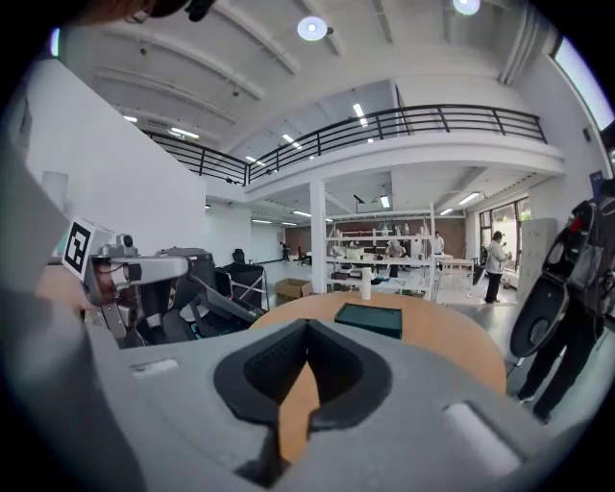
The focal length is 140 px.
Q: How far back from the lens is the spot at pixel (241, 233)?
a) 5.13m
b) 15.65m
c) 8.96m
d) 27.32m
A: a
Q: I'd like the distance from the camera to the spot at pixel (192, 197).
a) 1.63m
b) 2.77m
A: a
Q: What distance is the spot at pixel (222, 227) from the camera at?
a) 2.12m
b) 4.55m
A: b
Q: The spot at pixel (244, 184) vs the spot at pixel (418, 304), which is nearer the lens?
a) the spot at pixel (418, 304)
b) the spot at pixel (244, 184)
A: a
